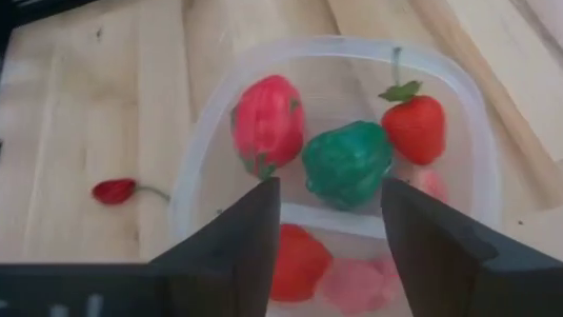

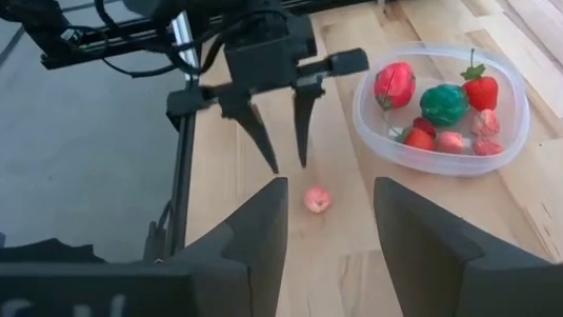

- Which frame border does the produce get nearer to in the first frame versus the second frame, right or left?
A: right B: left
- B
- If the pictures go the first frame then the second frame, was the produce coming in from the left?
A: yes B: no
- A
